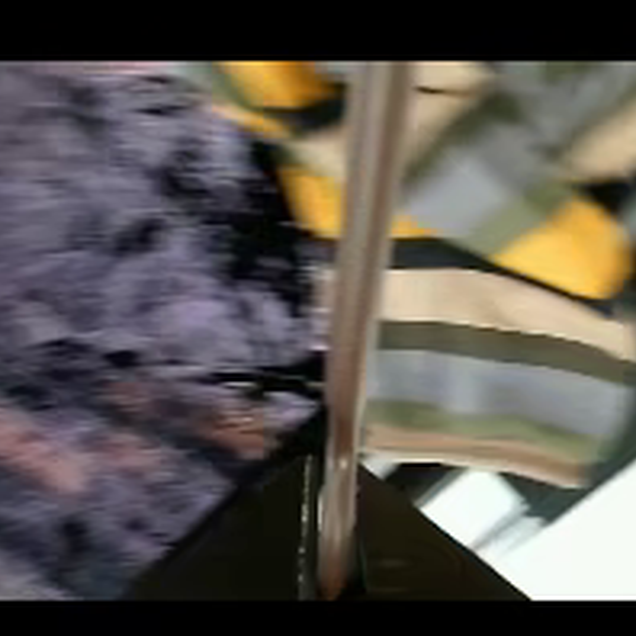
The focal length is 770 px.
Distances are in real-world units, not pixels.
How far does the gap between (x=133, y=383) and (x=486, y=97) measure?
219 mm

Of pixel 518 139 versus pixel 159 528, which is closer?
pixel 518 139

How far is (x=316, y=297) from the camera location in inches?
13.68

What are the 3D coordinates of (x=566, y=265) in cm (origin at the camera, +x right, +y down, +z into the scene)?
(9.2, -2.0, 29.1)

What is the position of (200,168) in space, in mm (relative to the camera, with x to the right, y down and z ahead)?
(-53, -68, 353)

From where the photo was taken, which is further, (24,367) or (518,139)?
(24,367)

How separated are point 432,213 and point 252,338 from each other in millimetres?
112

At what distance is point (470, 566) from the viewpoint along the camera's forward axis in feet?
0.350

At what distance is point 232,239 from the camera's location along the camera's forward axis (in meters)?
0.355

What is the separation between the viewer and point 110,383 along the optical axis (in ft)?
1.286

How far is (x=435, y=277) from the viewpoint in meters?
0.309

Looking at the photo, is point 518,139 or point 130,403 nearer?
point 518,139

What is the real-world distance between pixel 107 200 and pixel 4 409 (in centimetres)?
13.2

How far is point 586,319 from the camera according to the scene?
0.306 m

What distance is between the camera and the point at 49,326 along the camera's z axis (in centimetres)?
39.6

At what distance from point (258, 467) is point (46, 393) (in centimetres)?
12.2

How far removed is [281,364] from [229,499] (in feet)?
0.257

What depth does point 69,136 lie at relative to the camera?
37.2 centimetres

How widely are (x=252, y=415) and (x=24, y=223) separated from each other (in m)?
0.153

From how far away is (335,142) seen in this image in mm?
301

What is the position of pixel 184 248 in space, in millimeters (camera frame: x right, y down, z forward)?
(-63, -33, 365)
